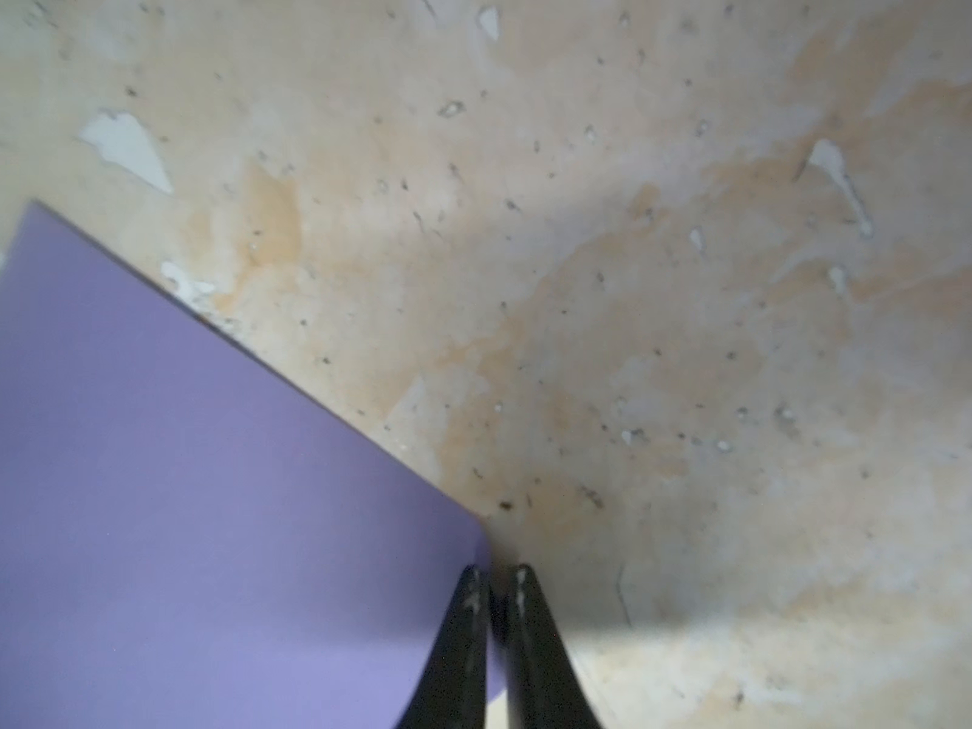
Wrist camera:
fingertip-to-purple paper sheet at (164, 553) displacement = 78 millimetres left / 4 millimetres up / 5 millimetres forward.
